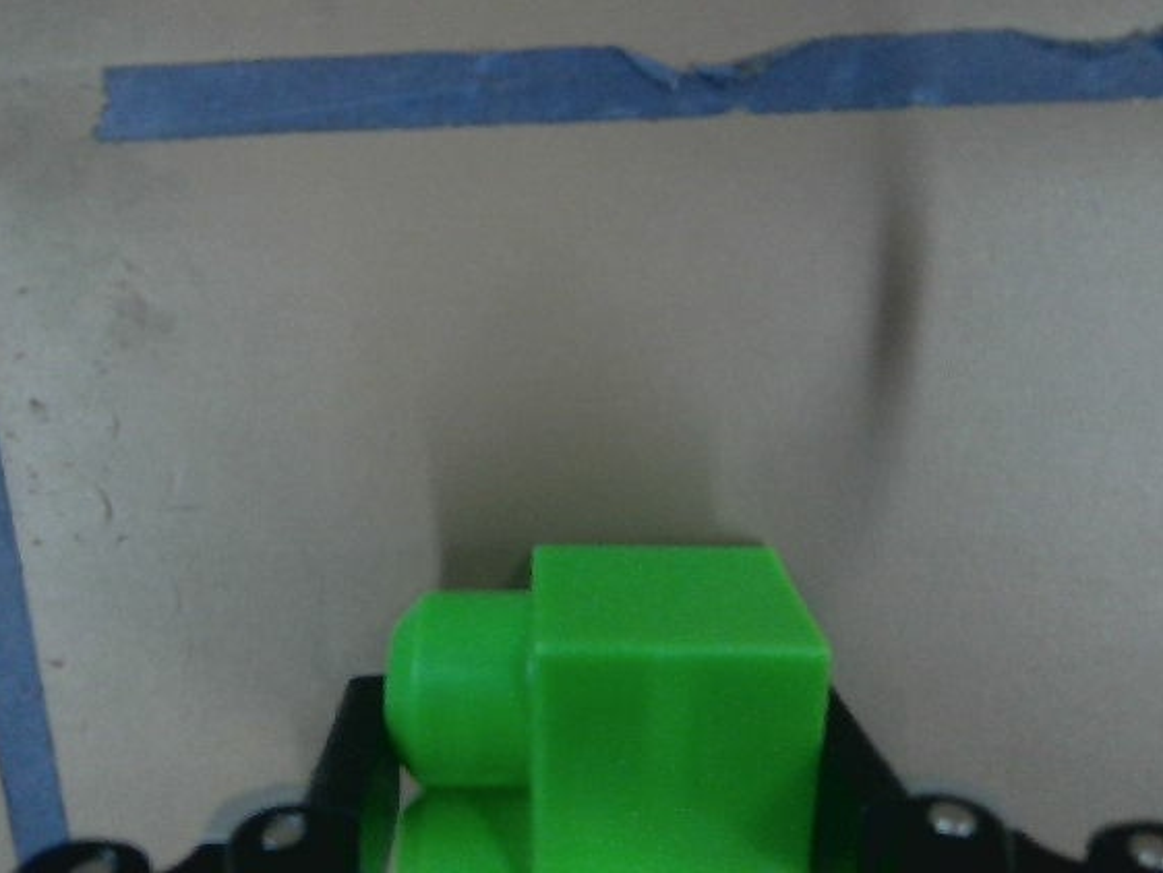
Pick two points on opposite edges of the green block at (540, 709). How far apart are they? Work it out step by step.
Real size ≈ 5.7 cm
Endpoints: (388, 709), (824, 709)
Size in pixels = 824 − 388 = 436 px
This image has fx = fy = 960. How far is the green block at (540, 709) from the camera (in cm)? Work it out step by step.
Depth = focal length × real size ÷ size in pixels = 960 × 5.7 ÷ 436 = 12.6 cm
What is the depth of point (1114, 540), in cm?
15.0
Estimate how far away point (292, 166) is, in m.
0.138
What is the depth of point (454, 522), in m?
0.152
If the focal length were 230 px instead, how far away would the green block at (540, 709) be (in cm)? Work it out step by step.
Depth = focal length × real size ÷ size in pixels = 230 × 5.7 ÷ 436 = 3.0 cm
